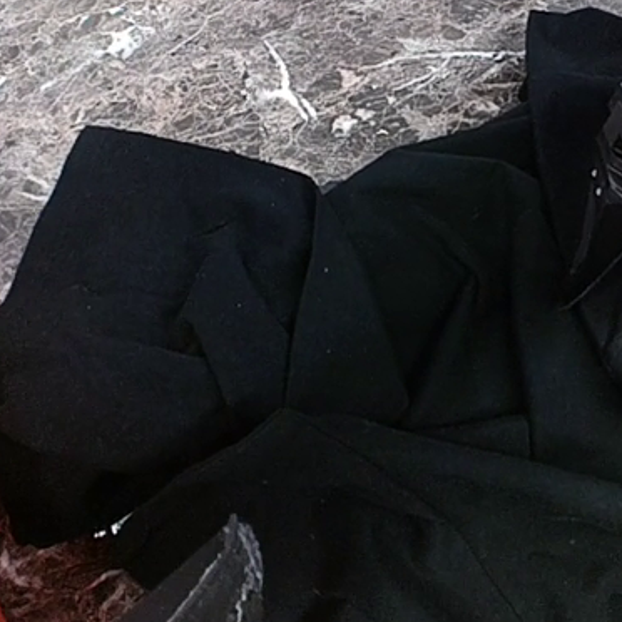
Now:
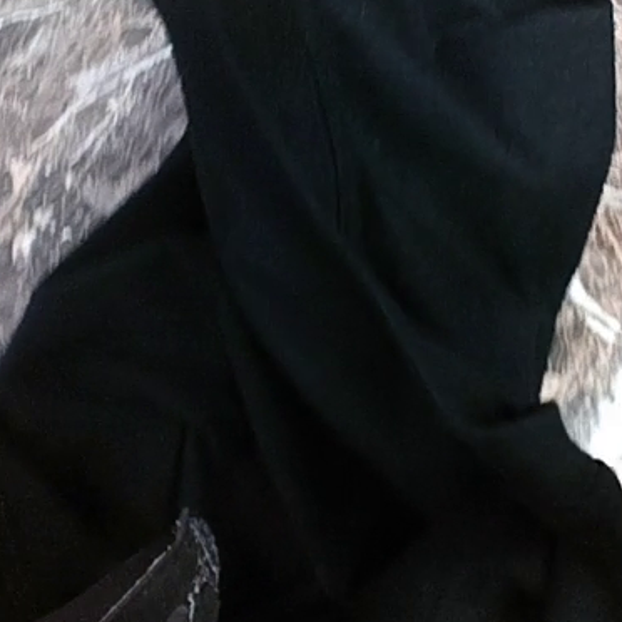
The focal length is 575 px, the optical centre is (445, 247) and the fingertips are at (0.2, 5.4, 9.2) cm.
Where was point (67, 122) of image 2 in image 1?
[394, 64]
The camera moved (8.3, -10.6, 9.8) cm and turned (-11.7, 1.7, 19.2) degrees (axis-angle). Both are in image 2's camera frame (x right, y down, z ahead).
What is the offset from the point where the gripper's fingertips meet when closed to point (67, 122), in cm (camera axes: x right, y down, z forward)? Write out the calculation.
In image 1: (394, 64)
Lens distortion: too large to triangulate
Depth by eye ≈ 21.8 cm
Right of the camera ≈ -17.2 cm
Down from the camera ≈ -5.7 cm
Offset = (right, down, depth) - fingertips = (-17.2, -5.7, 21.8) - (0.2, 5.4, 9.2) = (-17.4, -11.1, 12.6) cm
Between the fingers? no
